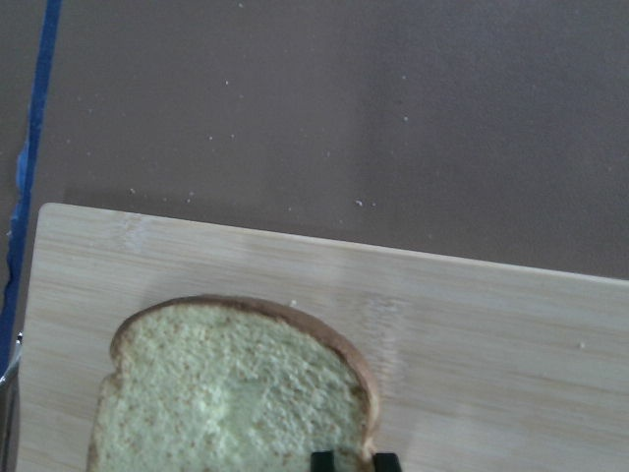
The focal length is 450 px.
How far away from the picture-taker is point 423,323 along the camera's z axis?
0.166 m

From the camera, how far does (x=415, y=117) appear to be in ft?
0.601

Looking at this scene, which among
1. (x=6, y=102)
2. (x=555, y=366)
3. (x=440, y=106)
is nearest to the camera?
(x=555, y=366)

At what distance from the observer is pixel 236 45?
0.675 ft

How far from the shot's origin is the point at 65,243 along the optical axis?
0.681 feet

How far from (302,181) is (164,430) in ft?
0.365

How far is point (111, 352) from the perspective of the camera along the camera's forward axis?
182 mm

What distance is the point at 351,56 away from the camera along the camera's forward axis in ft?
0.627

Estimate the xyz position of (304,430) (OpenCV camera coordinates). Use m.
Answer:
(-0.004, 0.067, 0.155)

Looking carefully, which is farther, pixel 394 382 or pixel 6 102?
pixel 6 102

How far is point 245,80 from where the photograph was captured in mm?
204

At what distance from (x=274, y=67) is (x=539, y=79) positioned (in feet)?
0.353

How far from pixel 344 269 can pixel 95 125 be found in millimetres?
146

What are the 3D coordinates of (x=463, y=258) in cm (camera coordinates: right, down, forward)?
(5.7, 0.9, 17.6)

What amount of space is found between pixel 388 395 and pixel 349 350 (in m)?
0.025

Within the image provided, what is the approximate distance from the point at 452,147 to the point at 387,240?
0.145ft

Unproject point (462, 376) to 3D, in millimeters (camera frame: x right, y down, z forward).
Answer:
(52, 50, 162)

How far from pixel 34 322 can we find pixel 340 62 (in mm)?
181

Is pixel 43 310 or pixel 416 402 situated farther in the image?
pixel 43 310

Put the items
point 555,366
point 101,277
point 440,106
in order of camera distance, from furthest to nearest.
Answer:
1. point 101,277
2. point 440,106
3. point 555,366

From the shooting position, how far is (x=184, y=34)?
0.699 ft

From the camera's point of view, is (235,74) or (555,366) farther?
(235,74)

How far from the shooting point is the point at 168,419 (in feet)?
0.555
